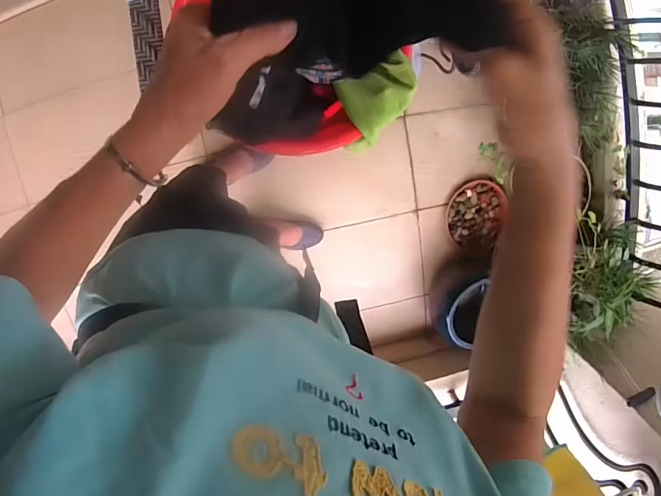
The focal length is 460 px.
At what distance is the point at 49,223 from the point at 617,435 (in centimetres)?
143.5

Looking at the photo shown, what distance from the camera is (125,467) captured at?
0.483 ft

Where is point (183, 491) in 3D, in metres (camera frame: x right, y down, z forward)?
(-0.055, 0.097, 0.153)

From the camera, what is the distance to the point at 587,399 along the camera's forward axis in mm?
1249

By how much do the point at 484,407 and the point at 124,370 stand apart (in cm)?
30.5

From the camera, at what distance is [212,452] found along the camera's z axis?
0.18 metres

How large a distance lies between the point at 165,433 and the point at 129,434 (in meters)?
0.02

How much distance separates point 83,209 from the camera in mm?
261

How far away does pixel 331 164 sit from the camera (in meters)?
1.35

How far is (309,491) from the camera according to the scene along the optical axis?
0.18 m

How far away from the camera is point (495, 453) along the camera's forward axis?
35.3 cm

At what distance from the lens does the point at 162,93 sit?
0.826 feet

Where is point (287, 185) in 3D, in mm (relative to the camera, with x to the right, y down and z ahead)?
(-128, -186, 1354)

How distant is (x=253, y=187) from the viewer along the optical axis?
4.428 feet

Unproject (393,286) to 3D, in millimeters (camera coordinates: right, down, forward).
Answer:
(215, 128, 1528)
